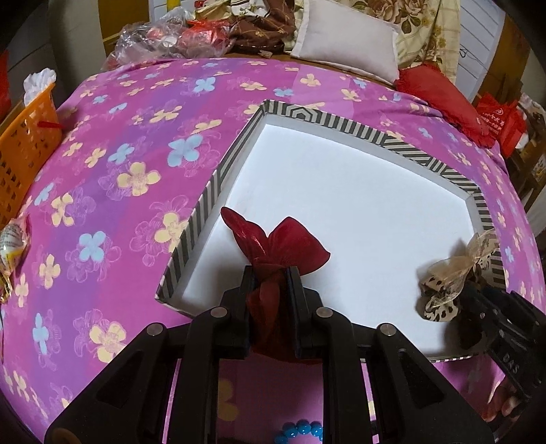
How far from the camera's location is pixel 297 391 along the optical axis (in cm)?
10.8

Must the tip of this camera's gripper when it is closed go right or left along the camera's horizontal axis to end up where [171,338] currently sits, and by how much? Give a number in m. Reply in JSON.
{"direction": "left", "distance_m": 0.036}

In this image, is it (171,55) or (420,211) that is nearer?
(420,211)

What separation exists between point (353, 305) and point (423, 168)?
20.4 centimetres

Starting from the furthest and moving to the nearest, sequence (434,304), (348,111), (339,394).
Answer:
(348,111)
(434,304)
(339,394)

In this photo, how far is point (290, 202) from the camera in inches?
7.21

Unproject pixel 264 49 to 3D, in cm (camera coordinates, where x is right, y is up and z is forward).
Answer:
(-1.9, 56.8, 51.5)

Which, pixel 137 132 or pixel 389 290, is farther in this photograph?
pixel 137 132

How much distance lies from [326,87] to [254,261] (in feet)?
1.20

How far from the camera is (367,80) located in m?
0.53

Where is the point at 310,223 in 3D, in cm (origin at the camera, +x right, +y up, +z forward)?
(3.4, 0.0, 17.3)

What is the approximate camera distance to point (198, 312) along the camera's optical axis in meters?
0.13

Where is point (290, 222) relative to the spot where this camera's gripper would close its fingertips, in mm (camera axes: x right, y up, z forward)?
(15, 36, 18)

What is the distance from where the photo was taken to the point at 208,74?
0.33 meters

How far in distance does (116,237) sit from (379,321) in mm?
233

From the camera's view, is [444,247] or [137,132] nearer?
[444,247]

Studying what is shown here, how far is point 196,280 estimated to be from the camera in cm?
14.0

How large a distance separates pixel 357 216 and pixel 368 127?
109 millimetres

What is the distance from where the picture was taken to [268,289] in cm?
9.7

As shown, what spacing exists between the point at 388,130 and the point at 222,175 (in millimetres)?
286

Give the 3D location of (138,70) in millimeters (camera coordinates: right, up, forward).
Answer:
(-365, 424, 377)

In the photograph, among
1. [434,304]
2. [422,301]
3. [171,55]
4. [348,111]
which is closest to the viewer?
[434,304]

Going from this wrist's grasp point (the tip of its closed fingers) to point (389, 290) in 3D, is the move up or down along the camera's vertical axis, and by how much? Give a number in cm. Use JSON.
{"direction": "down", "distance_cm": 2.1}

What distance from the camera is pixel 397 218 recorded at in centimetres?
18.6

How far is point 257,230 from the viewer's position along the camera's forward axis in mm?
138

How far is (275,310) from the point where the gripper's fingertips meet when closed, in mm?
41

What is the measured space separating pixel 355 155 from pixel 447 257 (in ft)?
0.53
